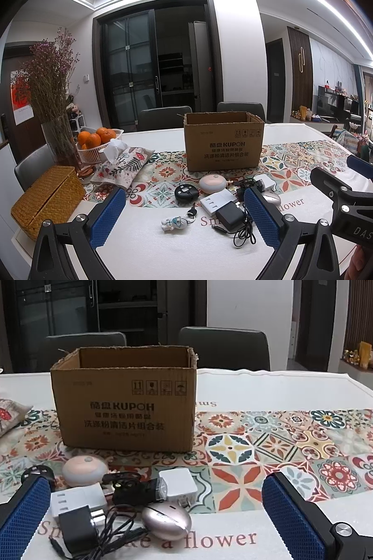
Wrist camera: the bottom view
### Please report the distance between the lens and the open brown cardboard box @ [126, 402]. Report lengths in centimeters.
39.1 centimeters

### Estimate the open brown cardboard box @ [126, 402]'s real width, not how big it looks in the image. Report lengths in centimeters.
22.8 centimeters

